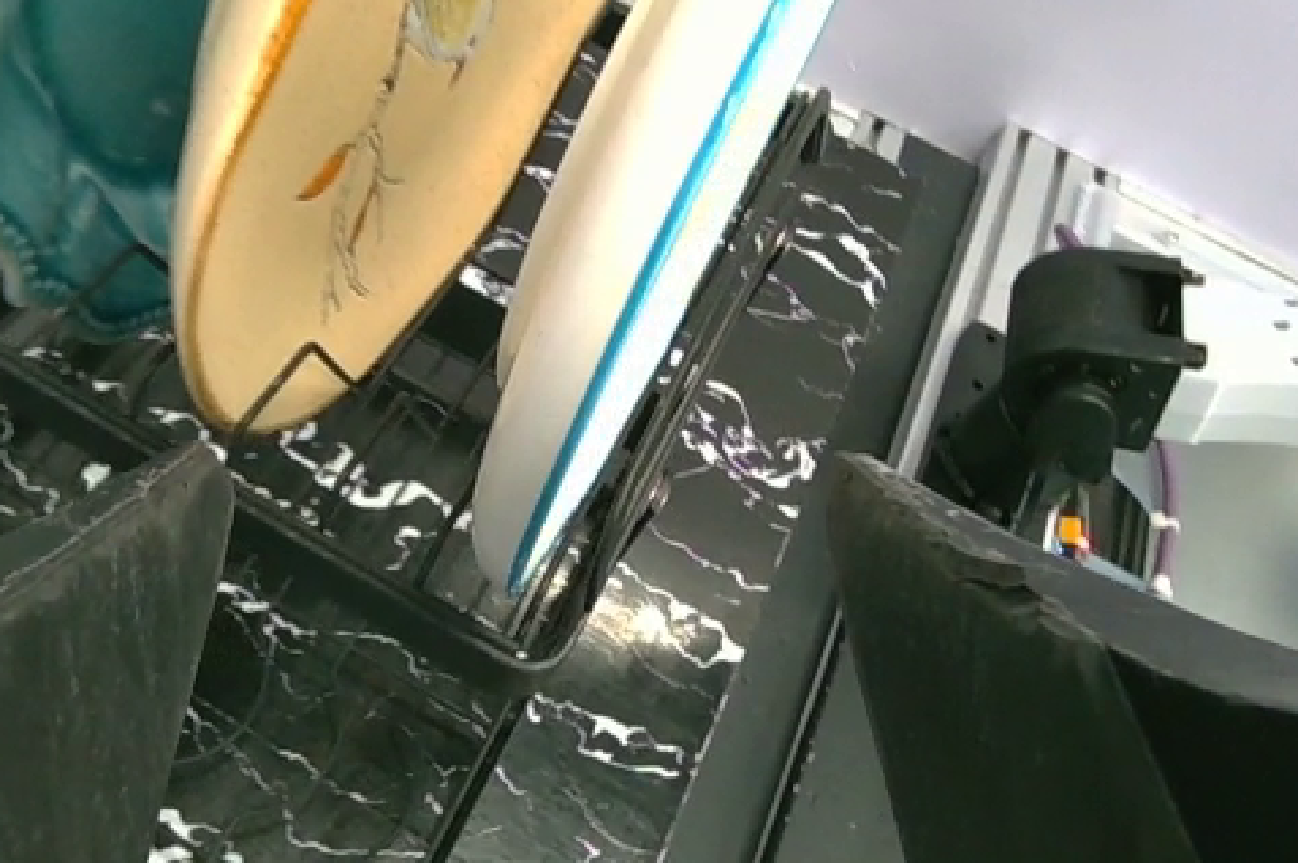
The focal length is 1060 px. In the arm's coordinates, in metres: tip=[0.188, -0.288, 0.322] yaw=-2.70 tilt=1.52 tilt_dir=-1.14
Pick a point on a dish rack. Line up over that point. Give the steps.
Dish rack: pixel (435, 644)
Spot straight below the gripper: (499, 554)
Offset right in the picture ≈ -0.003 m
Offset up in the picture ≈ 0.003 m
Picture right, in the arm's axes = (cos(yaw), sin(yaw)) = (cos(-2.70), sin(-2.70)) = (-0.904, -0.427)
Picture up, in the arm's axes = (-sin(yaw), cos(yaw)) = (0.427, -0.904)
Move = offset right × picture right + offset up × picture up = -0.003 × (-0.904, -0.427) + 0.003 × (0.427, -0.904) = (0.004, -0.001) m
Goal = tip + move = (0.188, -0.288) + (0.004, -0.001) = (0.192, -0.289) m
Distance to move = √(0.004² + (-0.001)²) = 0.004 m
Lined up already (within 0.02 m)? 0.004 < 0.02, so yes
